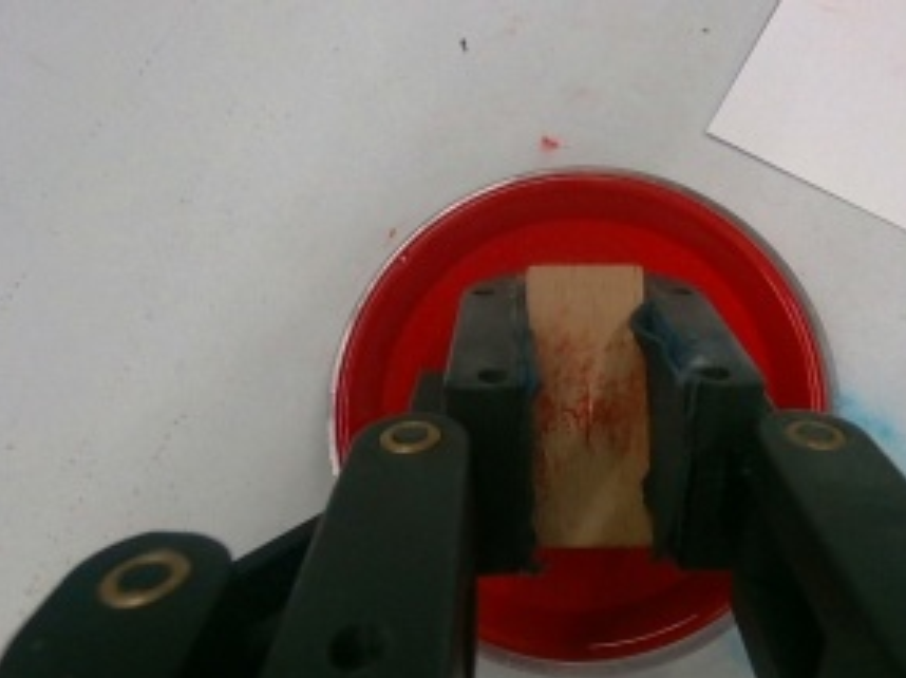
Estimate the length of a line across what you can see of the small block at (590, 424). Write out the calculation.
True size: about 4.1 cm
Edge pixels: (583, 264), (596, 546)
Size in pixels = sqrt((596 - 583)^2 + (546 - 264)^2) = 282 px
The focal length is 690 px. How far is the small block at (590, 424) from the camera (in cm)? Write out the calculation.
Distance = focal length * true size / size in pixels = 690 * 4.1 / 282 = 10.0 cm
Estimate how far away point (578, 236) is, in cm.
11.4
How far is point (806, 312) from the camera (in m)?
0.106
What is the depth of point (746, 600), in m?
0.083
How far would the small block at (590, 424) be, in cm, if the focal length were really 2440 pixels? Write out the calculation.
Distance = focal length * true size / size in pixels = 2440 * 4.1 / 282 = 35.5 cm
